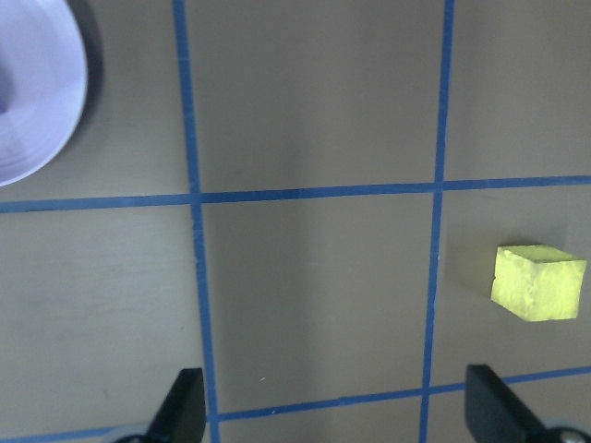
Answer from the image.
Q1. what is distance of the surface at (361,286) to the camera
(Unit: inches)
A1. 17.5

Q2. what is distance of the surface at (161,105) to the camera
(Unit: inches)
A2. 14.6

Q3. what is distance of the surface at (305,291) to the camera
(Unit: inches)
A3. 17.1

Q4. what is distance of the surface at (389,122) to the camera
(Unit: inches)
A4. 16.1

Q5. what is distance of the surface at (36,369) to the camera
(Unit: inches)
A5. 16.1

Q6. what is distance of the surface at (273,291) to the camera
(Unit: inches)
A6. 16.9

